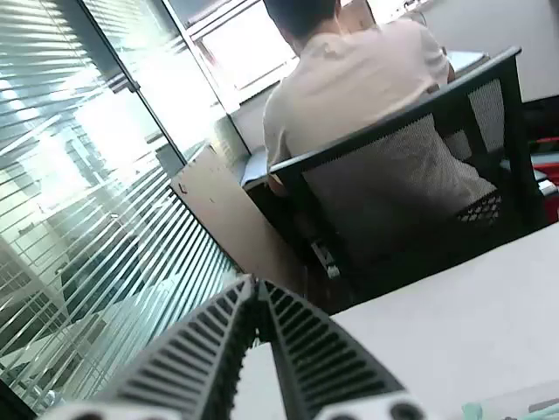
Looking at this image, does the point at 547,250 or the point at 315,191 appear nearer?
the point at 547,250

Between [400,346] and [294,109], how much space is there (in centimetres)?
55.9

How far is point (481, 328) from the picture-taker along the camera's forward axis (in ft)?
1.539

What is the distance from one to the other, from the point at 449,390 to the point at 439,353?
0.051 metres

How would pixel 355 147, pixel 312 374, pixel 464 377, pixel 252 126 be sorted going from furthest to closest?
pixel 252 126, pixel 355 147, pixel 464 377, pixel 312 374

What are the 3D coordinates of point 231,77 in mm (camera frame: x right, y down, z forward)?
(-303, -833, 2446)

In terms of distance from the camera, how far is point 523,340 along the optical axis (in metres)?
0.428

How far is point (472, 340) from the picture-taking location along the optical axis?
46.4cm

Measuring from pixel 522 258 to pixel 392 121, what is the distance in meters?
0.310

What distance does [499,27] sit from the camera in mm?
2217

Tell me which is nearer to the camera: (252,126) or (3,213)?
(3,213)

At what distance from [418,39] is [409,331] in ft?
1.955

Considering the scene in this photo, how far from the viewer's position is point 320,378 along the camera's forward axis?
8.9 centimetres

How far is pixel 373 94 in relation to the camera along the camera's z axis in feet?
2.684

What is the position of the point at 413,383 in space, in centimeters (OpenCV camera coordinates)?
(15.6, 20.1, 46.6)

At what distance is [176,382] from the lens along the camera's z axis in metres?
0.085

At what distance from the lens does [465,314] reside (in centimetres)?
49.7

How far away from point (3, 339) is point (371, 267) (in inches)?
29.02

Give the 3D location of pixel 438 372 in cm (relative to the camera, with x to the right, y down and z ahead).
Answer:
(18.3, 18.5, 45.9)

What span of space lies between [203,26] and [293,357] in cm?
254.2

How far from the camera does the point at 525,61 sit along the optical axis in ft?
7.485

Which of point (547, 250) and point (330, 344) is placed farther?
point (547, 250)

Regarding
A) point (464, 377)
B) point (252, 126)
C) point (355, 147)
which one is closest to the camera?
point (464, 377)
